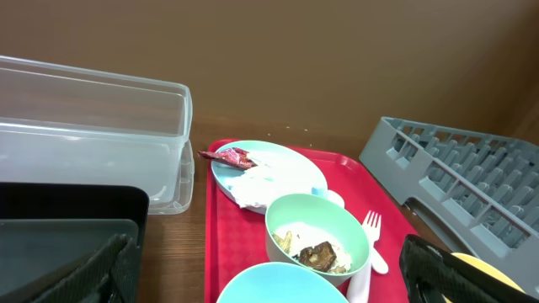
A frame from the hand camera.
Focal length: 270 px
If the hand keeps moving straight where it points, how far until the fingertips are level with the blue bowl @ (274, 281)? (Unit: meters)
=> 0.099 m.
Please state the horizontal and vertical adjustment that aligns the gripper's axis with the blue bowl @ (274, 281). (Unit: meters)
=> 0.004 m right, then 0.141 m down.
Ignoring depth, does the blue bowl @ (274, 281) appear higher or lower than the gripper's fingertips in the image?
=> Lower.
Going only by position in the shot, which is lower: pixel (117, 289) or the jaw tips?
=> Pixel (117, 289).
